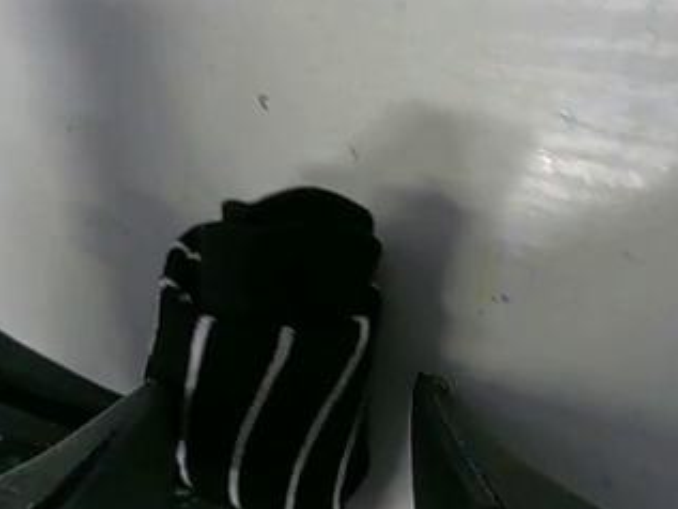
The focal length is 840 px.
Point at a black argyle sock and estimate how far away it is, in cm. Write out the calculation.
Pixel: (268, 324)
Opposite edges: (180, 392), (364, 405)
Span in the image = sqrt((364 - 180)^2 + (405 - 392)^2) = 184 px
Real span: about 3.2 cm
Depth = focal length * real span / span in the image = 840 * 3.2 / 184 = 14.6 cm
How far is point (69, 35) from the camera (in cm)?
21.0
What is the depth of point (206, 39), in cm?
16.7
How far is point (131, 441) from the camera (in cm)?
11.7
